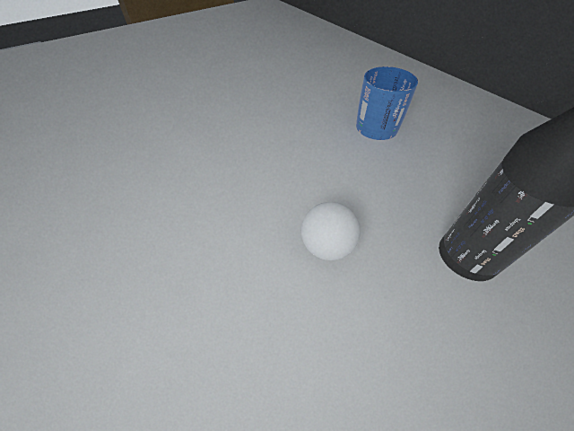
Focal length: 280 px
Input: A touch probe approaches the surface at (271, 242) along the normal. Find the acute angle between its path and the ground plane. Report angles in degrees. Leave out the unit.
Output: 90
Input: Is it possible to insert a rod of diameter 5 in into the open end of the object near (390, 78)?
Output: No.
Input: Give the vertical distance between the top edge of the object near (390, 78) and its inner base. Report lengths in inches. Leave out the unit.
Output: 3
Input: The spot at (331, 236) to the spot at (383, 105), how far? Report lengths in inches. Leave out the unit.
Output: 10
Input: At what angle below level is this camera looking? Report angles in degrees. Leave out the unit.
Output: 52
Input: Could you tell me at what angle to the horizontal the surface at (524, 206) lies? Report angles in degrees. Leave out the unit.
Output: 90
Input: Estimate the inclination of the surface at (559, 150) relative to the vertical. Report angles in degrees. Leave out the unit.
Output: 26
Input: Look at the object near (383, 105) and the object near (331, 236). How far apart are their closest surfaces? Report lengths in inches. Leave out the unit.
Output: 8
